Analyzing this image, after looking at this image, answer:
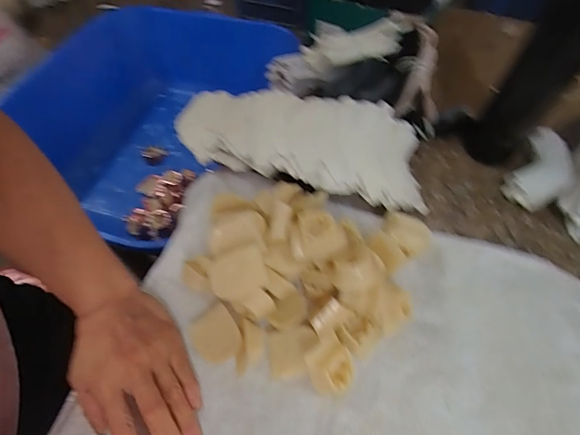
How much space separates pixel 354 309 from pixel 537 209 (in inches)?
11.03

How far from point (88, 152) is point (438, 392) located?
85.0cm

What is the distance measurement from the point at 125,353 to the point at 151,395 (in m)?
0.040

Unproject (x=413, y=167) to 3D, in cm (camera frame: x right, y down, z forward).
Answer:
(15.9, -6.5, 44.2)

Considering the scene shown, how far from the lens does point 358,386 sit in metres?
0.302

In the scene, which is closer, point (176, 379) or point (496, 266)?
point (176, 379)

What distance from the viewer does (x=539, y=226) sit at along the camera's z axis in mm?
402

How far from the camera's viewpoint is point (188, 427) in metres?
0.275

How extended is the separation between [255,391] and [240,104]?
340 millimetres

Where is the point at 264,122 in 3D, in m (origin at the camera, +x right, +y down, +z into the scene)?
(-0.031, -0.116, 0.420)

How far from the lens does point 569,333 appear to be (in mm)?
299

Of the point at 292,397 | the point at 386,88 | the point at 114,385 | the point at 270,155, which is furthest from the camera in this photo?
the point at 386,88

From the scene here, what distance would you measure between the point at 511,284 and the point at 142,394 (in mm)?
339

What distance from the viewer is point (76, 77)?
867 millimetres

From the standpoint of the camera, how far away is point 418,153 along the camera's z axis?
0.453 metres

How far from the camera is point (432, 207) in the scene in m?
0.416

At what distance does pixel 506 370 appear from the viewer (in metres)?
0.296

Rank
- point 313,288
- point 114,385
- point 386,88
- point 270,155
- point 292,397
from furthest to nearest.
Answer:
point 386,88 → point 270,155 → point 313,288 → point 292,397 → point 114,385

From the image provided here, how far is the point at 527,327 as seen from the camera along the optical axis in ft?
1.005

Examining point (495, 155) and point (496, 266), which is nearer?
point (496, 266)

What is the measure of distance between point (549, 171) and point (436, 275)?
20.5cm

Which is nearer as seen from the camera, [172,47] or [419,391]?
[419,391]

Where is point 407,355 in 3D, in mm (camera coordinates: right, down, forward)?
(108, 127, 314)
